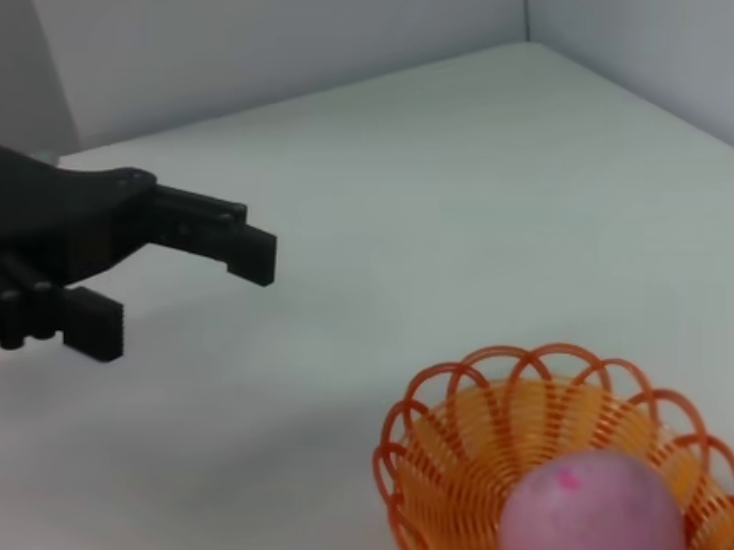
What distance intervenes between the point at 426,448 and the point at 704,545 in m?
0.115

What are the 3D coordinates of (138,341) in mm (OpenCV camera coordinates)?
(-124, 36, 566)

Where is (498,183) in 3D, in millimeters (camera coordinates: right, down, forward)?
(87, -61, 666)

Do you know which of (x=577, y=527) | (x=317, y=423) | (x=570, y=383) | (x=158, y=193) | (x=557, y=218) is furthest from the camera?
(x=557, y=218)

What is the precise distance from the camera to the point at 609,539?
0.331m

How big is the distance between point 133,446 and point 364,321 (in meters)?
0.135

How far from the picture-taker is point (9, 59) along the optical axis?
104.9 cm

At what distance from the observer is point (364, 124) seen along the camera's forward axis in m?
0.779

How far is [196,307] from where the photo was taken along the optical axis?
0.588 m

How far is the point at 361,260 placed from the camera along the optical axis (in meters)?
0.606

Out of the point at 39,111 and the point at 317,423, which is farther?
the point at 39,111

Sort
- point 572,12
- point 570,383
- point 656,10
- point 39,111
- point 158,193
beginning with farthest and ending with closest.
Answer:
1. point 39,111
2. point 572,12
3. point 656,10
4. point 570,383
5. point 158,193

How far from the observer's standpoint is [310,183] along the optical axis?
2.313 ft

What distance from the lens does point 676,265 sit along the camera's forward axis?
21.76 inches

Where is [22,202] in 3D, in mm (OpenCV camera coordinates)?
(-118, -25, 361)

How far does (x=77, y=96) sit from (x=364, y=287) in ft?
1.134

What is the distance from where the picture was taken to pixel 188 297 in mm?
598

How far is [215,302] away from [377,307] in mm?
97

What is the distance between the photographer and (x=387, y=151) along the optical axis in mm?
731

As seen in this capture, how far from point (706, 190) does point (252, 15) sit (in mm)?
391

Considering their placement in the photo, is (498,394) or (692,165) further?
(692,165)

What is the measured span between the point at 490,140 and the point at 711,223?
0.629ft

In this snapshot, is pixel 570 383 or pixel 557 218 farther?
pixel 557 218
